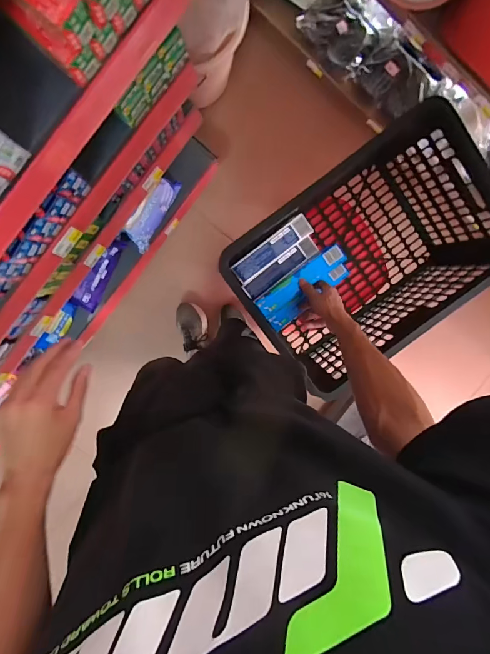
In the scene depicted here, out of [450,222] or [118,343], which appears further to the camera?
[118,343]

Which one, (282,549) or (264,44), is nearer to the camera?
(282,549)

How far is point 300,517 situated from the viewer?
21.7 cm

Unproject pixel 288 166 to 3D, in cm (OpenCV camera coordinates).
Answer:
(16.0, -59.4, 130.2)

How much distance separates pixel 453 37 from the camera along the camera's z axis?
774 millimetres

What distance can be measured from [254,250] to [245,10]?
702mm

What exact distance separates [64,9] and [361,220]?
27.84 inches

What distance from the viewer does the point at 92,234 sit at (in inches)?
33.01

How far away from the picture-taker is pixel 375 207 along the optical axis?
0.873 m

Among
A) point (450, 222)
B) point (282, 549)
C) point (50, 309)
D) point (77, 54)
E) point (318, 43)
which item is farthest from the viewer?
point (318, 43)

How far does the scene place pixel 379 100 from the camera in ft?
3.685

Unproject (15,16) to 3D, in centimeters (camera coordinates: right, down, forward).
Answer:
(-25.6, -34.6, 39.4)

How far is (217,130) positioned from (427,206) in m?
0.736

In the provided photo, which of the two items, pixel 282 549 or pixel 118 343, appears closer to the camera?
pixel 282 549

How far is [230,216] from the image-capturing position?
134.2 cm

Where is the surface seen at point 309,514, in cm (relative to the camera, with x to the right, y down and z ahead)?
(4.0, 11.5, 21.8)

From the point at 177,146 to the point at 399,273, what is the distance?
64.0cm

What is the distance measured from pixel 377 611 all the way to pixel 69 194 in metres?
0.665

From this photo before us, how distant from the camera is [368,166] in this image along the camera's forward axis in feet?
2.807

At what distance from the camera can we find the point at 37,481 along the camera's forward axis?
0.354 meters

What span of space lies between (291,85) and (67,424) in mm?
1248

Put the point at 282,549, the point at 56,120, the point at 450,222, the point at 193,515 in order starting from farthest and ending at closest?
the point at 450,222, the point at 56,120, the point at 193,515, the point at 282,549

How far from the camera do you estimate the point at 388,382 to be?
0.426m
